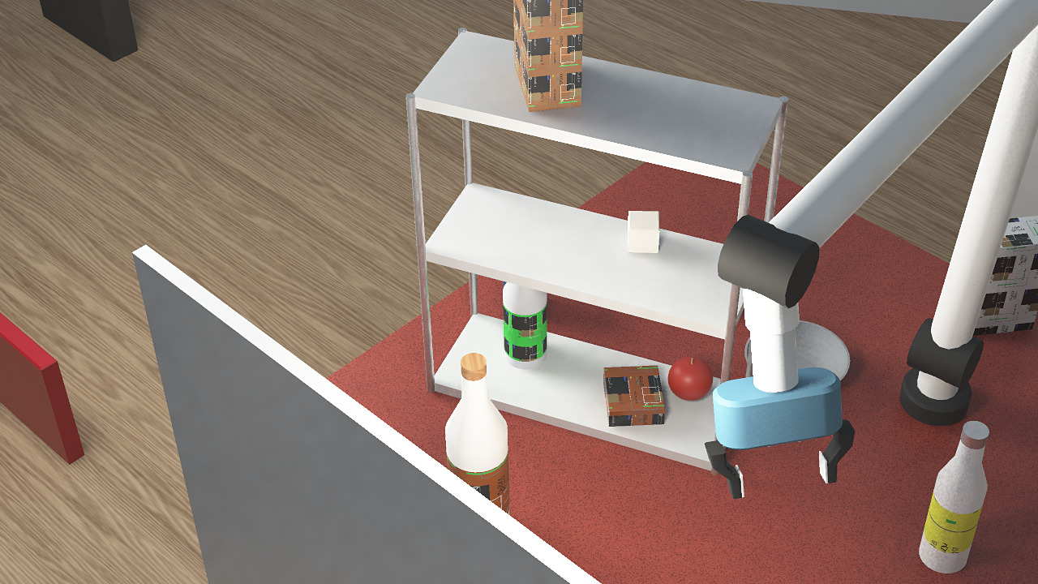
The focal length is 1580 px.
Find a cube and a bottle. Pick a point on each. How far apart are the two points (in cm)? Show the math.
Cube: pixel (643, 231), depth ~ 202.2 cm
Bottle: pixel (956, 504), depth ~ 189.5 cm
Offset in the image plane ~ 49.5 cm
Depth offset = 202.2 - 189.5 = 12.7 cm
Straight-line distance = sqrt(offset in the image plane**2 + depth offset**2) = sqrt(49.5**2 + 12.7**2) = 51.1 cm
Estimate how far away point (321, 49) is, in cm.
456.7
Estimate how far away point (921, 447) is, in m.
2.139
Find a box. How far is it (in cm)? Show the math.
Position in the image: (633, 396)
Edge pixels: (605, 397), (661, 394)
Apparent size = sqrt((661 - 605)**2 + (397 - 394)**2) = 56 px
True size ~ 7.8 cm
Distance = focal length * true size / apparent size = 1580 * 7.8 / 56 = 220.1 cm
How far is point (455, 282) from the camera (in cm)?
380.4
